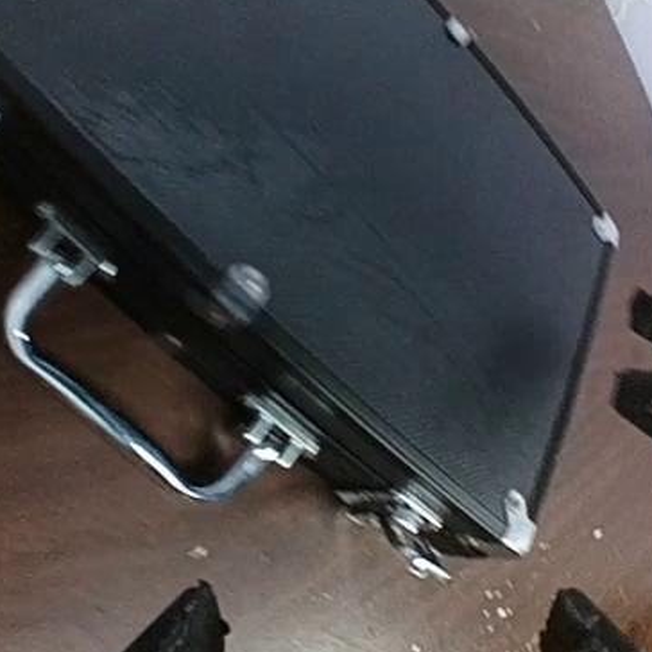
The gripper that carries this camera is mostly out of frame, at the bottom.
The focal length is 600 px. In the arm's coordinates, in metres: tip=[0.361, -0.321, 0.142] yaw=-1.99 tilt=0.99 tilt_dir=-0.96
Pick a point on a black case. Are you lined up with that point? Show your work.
Black case: pixel (260, 138)
Where the gripper would land if lowered straight down: (151, 565)
Gap right in the picture ~ -0.001 m
Gap up in the picture ~ 0.135 m
Picture right, in the arm's axes = (cos(yaw), sin(yaw)) = (cos(-1.99), sin(-1.99)) = (-0.407, -0.913)
Picture up, in the arm's axes = (-sin(yaw), cos(yaw)) = (0.913, -0.407)
Move = gap right * picture right + gap up * picture up = -0.001 * (-0.407, -0.913) + 0.135 * (0.913, -0.407) = (0.124, -0.054) m
New position = tip + move = (0.361, -0.321) + (0.124, -0.054) = (0.485, -0.375) m
Length of the move = sqrt(0.124**2 + (-0.054)**2) = 0.135 m
Lined up (within 0.02 m)? 0.135 >= 0.02, so no
